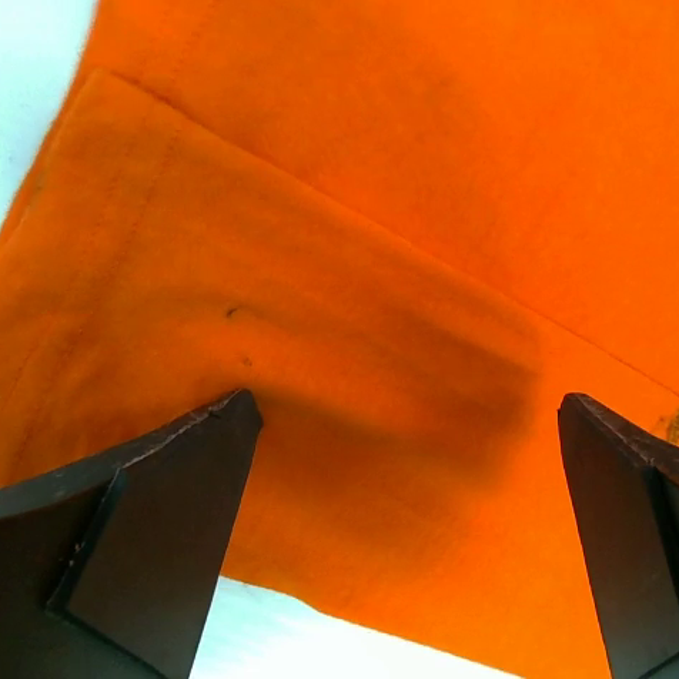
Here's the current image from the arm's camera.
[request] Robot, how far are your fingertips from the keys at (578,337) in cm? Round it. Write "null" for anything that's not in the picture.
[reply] null
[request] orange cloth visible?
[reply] Yes.
